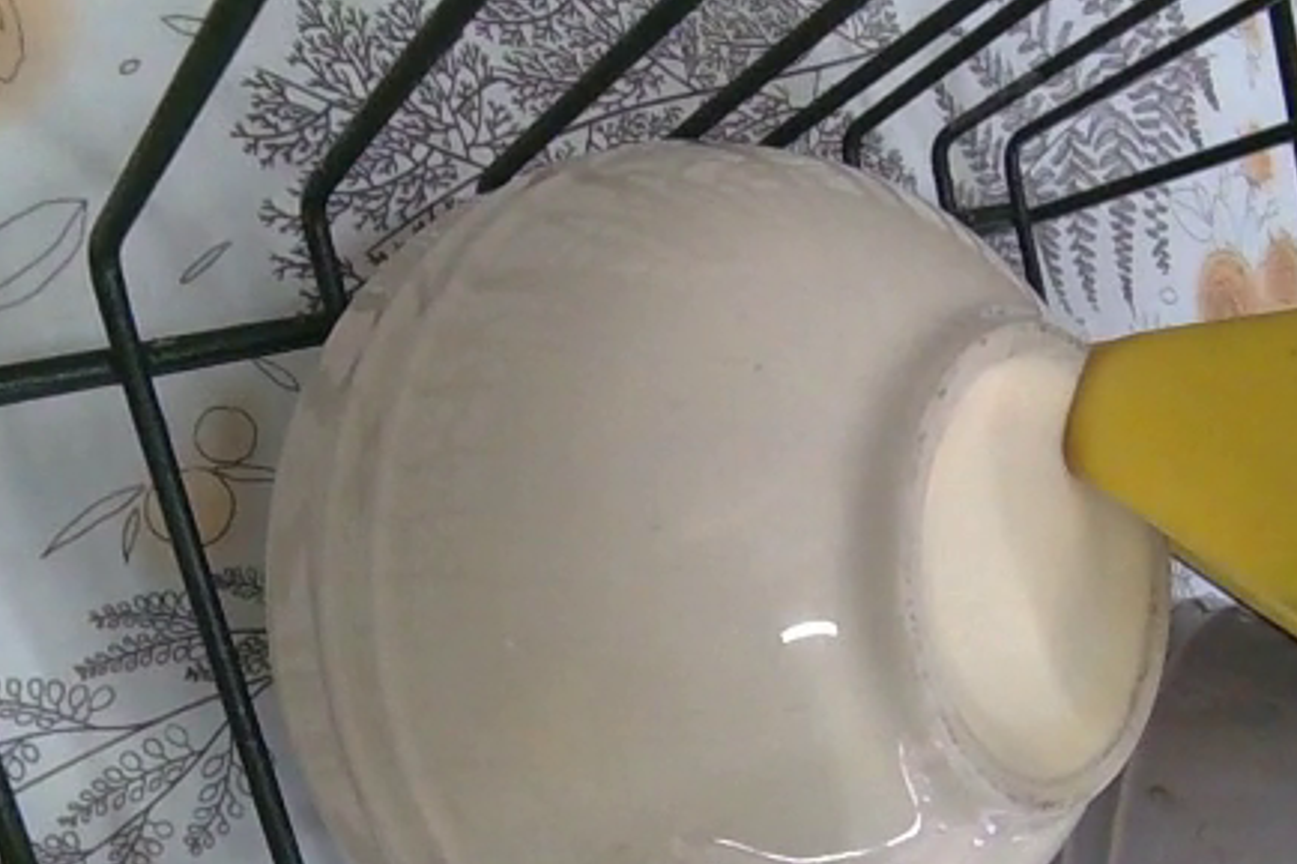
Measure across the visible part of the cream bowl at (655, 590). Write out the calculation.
True span: about 9.0 cm
Edge pixels: (297, 747), (1062, 439)
Span in pixels = sqrt((1062 - 297)^2 + (747 - 439)^2) = 825 px
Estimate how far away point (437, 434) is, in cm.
11.5
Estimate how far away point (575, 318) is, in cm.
11.2
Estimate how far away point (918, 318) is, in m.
0.116
